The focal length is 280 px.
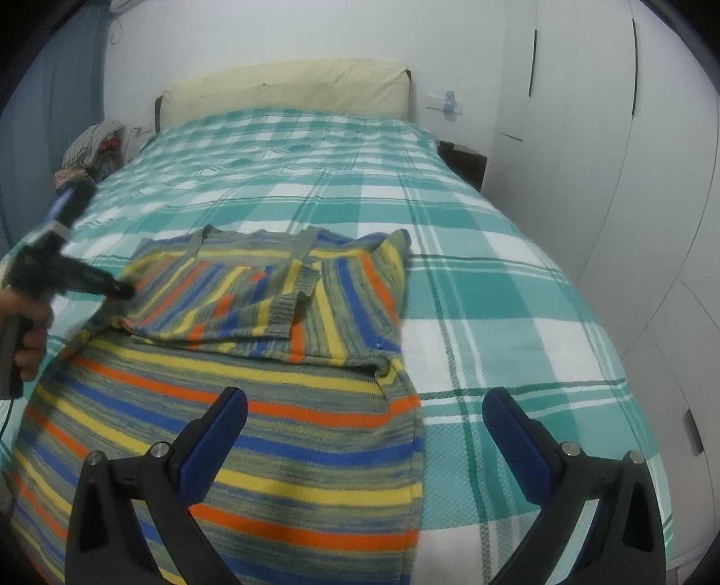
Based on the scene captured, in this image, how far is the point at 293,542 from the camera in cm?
10.4

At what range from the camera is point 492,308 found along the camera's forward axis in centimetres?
25.2

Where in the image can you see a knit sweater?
(270,288)

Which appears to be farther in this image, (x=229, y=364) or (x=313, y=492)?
(x=229, y=364)

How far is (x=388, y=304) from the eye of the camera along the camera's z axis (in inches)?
8.68

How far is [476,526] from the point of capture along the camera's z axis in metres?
0.112

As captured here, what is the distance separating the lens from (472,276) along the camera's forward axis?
28.6cm

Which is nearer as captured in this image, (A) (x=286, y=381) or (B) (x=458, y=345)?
(A) (x=286, y=381)

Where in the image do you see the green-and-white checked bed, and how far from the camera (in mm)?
(495,270), 294 mm

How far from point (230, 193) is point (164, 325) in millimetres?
352

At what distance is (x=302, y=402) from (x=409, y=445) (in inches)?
2.97

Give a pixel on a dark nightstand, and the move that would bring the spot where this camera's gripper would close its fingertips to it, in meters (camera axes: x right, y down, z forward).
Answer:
(464, 162), offset (0.548, -0.847, 1.180)

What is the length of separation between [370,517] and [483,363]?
143 mm

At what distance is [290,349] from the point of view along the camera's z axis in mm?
203

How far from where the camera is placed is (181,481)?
1.99 inches

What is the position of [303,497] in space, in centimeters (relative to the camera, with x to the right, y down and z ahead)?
(-3.4, 10.4, 12.6)

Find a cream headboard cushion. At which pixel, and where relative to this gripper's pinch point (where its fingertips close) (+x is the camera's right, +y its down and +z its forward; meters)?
[288,86], offset (-0.426, -1.286, 1.006)

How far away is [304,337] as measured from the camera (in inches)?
8.50

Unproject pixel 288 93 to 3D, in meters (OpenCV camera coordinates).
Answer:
(-0.426, -1.205, 1.157)

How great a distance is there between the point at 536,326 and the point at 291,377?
0.741ft

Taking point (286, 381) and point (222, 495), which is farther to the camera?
point (286, 381)
